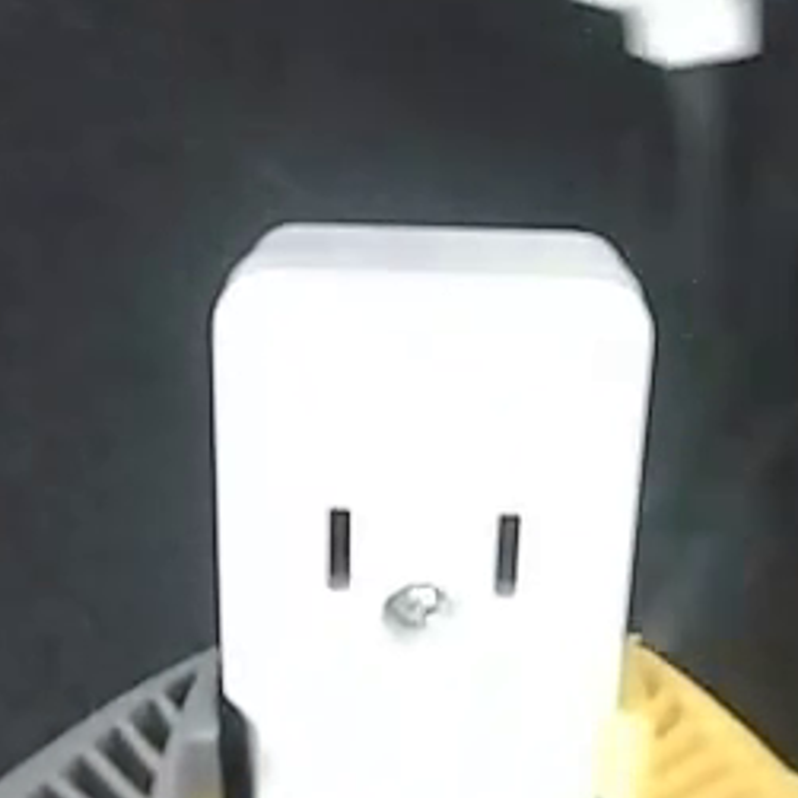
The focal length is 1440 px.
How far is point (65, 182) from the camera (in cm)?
18.1
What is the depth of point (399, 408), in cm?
11.4
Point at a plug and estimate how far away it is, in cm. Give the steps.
Position in the image: (475, 478)
Edge pixels: (220, 583), (627, 583)
Size in pixels = 627 - 220 = 407 px
True size: about 3.3 cm
Depth = focal length * true size / size in pixels = 1440 * 3.3 / 407 = 11.7 cm
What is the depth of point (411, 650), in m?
0.121
